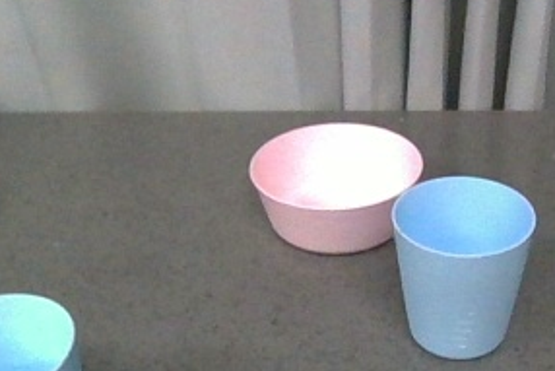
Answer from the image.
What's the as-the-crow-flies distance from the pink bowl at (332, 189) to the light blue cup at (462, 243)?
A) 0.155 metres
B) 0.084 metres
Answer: A
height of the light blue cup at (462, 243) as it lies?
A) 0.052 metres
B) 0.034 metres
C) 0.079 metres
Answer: C
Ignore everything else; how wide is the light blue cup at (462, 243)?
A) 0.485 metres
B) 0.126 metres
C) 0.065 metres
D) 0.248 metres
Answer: C
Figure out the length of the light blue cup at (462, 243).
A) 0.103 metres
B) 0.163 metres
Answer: A
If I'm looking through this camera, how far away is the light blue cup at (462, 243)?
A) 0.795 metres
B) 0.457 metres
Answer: B
